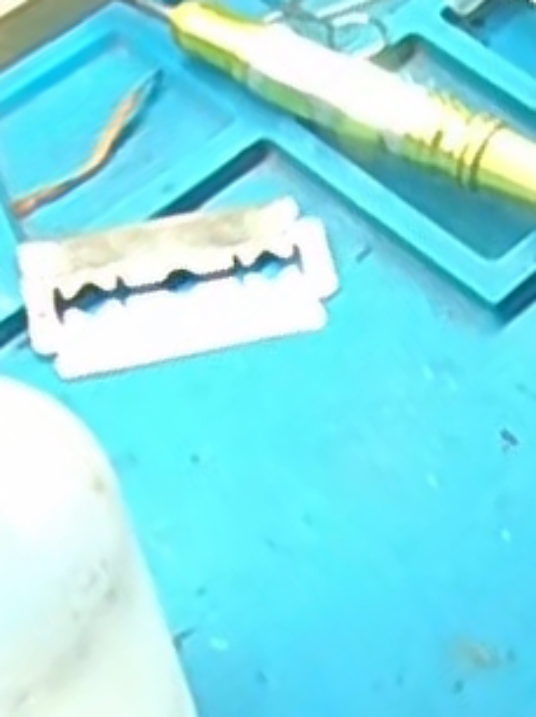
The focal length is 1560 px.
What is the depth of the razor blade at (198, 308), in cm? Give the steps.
Endpoints: (26, 316), (334, 260)
True span ≈ 4.5 cm
Span in the image = √((334 - 26)² + (316 - 260)²) = 313 px
Distance = focal length × true span / span in the image = 1560 × 4.5 / 313 = 22.4 cm
